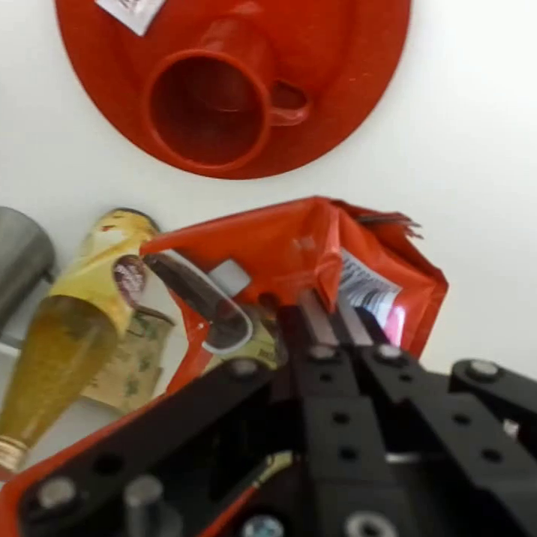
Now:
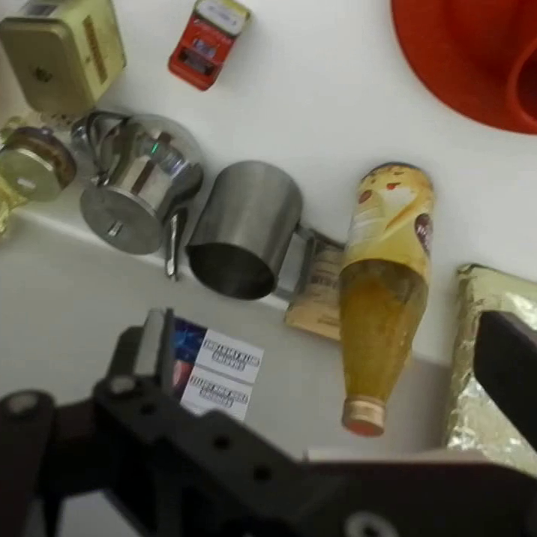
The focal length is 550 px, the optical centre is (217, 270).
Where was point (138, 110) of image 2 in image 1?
out of view
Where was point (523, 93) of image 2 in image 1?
[165, 131]
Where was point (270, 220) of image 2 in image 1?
[2, 265]
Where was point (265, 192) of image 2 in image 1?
[1, 236]
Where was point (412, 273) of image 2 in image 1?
[96, 311]
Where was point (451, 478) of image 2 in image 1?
on the gripper
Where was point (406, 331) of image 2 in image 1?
[71, 370]
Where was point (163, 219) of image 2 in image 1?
out of view
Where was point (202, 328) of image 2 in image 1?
out of view
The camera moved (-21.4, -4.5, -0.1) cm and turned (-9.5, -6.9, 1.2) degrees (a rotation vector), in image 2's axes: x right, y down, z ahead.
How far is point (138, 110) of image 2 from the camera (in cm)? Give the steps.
Match in image 1: out of view, so can't triangulate
Depth by eye ≈ 62.3 cm
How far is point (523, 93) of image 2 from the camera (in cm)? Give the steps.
Match in image 1: (165, 131)
Lens distortion: small
With the camera's turn undone = (165, 131) rotated by (9.5, 6.9, -1.2) degrees = (226, 30)
Shift in x = 226 - 523 = -297 px
Pixels from centre = 226 - 217 = 9 px
Depth = (focal length · move right - pixels from centre · move ahead) / shift = (550 · (-21.4) - 9 · (-0.1)) / (-297) = (-11770 - (-0.9)) / (-297) = -11769.1 / (-297) = 39.6 cm
